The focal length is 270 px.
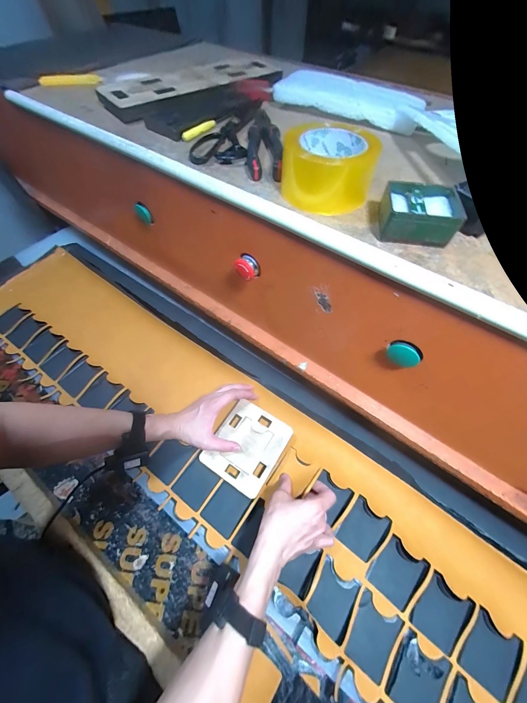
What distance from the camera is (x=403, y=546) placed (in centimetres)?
44.2

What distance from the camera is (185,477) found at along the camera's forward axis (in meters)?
0.500

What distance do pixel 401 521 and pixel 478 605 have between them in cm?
14.0

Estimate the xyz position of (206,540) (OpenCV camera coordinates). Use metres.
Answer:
(-0.097, 0.322, 0.456)

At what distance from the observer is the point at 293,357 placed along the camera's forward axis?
0.525 m

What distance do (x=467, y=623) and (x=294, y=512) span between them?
0.308 metres

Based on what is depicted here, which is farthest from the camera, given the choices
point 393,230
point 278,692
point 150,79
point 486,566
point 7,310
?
point 7,310

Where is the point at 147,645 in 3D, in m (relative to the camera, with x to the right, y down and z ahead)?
(-0.168, 0.424, 0.386)

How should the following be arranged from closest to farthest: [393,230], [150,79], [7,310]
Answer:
1. [393,230]
2. [150,79]
3. [7,310]

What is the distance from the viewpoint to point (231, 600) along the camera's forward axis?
33.1cm

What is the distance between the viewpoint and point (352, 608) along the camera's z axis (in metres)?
0.411

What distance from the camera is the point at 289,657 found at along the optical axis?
1.311ft

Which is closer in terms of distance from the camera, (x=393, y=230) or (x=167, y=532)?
(x=393, y=230)

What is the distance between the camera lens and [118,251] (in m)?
0.686

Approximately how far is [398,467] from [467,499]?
0.435ft

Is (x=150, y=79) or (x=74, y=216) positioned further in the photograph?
(x=74, y=216)

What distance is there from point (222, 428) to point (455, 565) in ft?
1.450

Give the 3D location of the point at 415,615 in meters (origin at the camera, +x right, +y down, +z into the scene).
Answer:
(0.231, 0.400, 0.406)

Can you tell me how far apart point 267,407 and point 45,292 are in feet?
2.264

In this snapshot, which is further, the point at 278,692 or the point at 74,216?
the point at 74,216

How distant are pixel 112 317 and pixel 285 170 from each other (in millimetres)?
574

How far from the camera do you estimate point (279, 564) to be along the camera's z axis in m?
0.360

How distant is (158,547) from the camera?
0.472 metres
